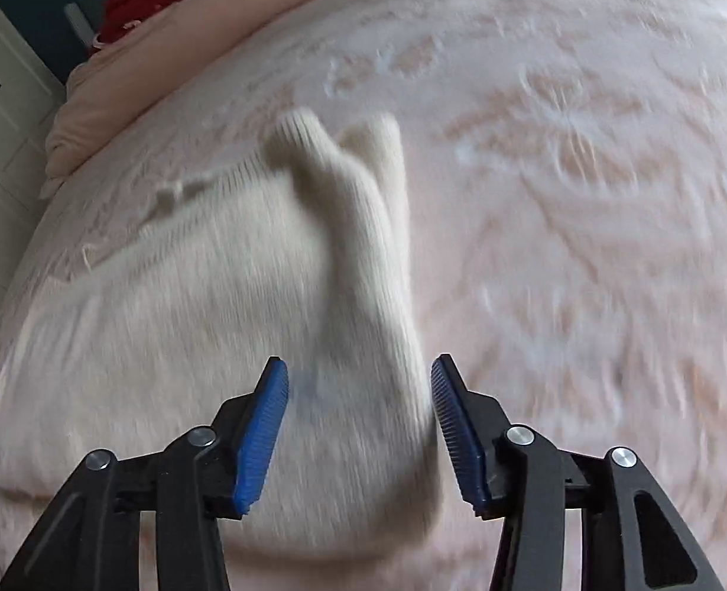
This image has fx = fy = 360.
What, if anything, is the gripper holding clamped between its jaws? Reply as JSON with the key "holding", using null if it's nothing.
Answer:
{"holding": null}
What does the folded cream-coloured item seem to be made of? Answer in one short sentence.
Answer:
It seems to be made of soft knitted fabric.
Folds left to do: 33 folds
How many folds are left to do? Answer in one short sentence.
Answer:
There are 33 folds left to do.
Check if the spot at column 357, row 233 is closer to camera than pixel column 95, row 527.
Answer:
No
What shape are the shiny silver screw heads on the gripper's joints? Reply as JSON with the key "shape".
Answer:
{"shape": "round"}
